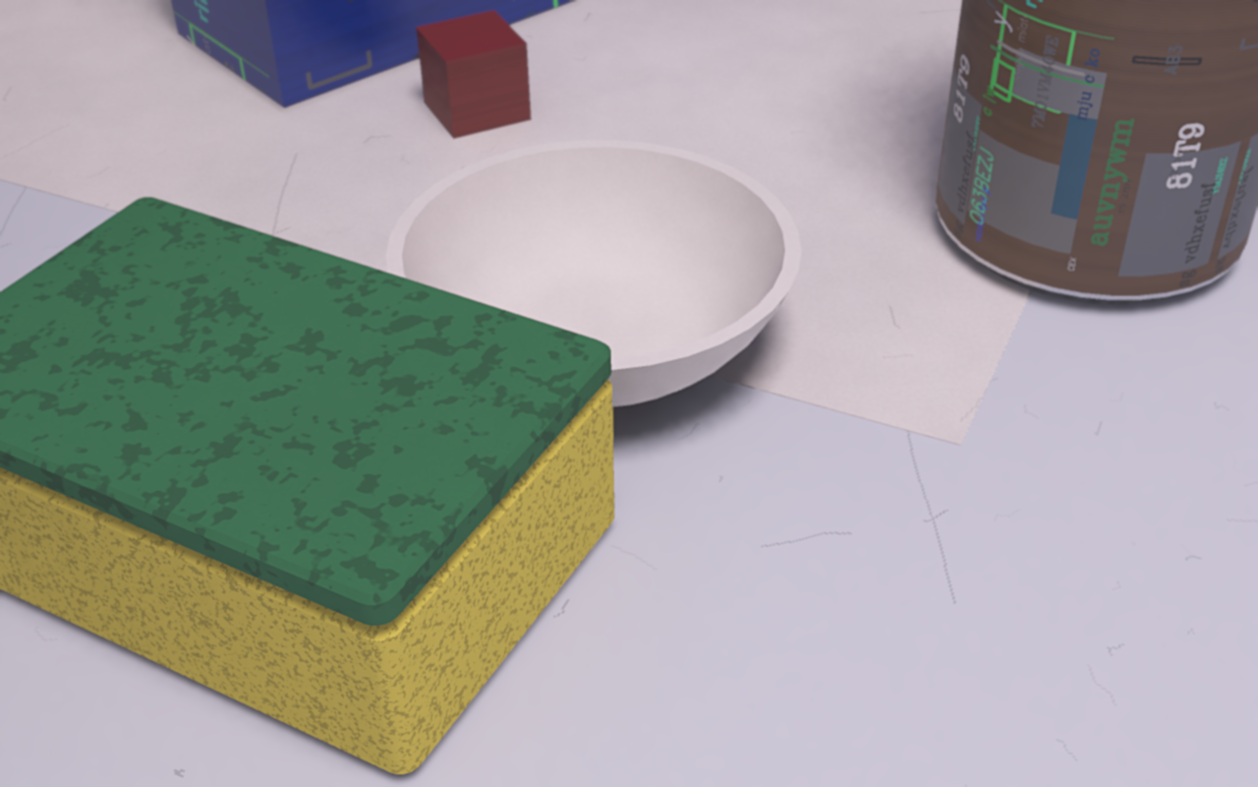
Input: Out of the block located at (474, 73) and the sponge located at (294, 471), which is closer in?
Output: the sponge
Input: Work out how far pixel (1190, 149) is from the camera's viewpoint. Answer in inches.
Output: 11.4 in
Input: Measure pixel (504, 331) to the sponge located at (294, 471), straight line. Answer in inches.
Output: 1.7 in
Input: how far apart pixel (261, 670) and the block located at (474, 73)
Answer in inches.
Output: 7.1 in
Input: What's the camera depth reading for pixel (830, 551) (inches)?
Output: 10.3 in
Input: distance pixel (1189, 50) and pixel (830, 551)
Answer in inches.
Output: 4.4 in
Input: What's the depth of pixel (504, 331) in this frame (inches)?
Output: 9.7 in
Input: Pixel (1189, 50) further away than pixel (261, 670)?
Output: yes
